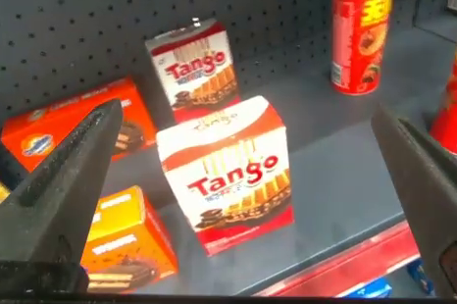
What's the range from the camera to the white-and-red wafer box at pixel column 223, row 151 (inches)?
9.6 inches
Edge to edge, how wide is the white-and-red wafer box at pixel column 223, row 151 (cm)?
9.9 centimeters
